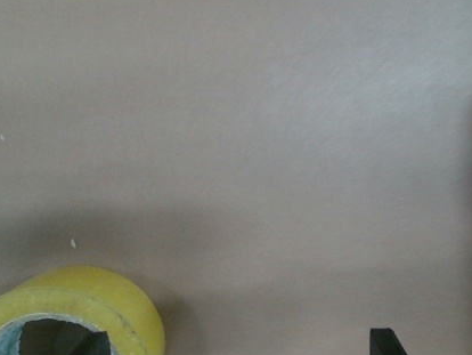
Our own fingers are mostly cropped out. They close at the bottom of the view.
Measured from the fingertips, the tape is 10.1 centimeters away.
